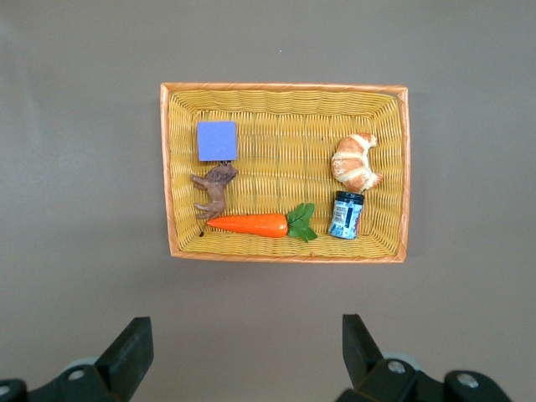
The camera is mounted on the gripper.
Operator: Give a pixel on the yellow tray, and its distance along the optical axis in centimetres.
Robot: column 286, row 86, 50.1 cm
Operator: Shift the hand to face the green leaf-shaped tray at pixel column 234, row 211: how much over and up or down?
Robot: I don't see a green leaf-shaped tray.
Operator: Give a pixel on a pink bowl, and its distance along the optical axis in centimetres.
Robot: This photo doesn't show any pink bowl.
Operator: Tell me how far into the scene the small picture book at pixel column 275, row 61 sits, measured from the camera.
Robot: I can't tell, because I don't see any small picture book.
